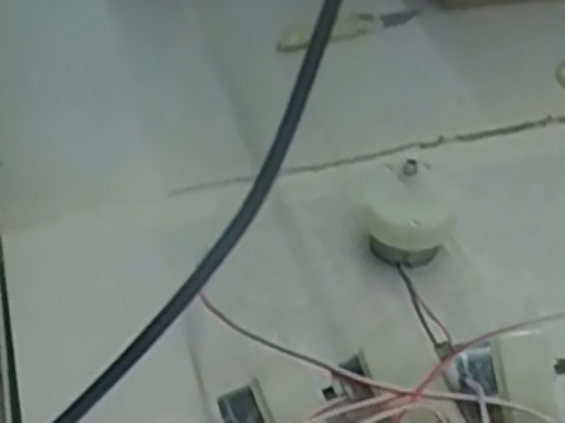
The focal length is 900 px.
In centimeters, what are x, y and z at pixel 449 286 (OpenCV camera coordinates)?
(5.7, 2.6, 30.3)

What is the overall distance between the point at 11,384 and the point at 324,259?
0.111 m

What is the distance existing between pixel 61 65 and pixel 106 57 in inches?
1.22

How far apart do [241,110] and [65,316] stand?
115 millimetres

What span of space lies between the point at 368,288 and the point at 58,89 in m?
0.208

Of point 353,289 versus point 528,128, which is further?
point 528,128

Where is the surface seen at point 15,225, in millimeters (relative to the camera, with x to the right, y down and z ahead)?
(-95, 5, 325)

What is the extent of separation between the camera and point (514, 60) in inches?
15.96

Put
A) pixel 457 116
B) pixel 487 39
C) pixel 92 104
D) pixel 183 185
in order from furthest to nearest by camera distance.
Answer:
pixel 92 104 > pixel 487 39 > pixel 457 116 > pixel 183 185

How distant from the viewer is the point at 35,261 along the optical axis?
340 millimetres

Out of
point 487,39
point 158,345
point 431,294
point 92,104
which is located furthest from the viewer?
point 92,104

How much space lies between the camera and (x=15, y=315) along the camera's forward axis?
1.172 feet

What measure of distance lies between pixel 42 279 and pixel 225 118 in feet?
0.336

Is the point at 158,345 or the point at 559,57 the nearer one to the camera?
the point at 158,345

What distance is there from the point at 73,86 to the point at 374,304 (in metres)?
0.217

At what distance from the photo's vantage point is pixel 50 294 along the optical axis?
357mm

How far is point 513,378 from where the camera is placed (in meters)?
0.242

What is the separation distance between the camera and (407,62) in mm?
408

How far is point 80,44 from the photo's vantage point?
0.413 meters

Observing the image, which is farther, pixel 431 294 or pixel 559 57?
pixel 559 57

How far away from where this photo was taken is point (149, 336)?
0.253 m

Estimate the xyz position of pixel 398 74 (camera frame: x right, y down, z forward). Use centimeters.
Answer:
(5.2, -6.1, 40.3)

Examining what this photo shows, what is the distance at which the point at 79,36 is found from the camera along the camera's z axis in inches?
15.92
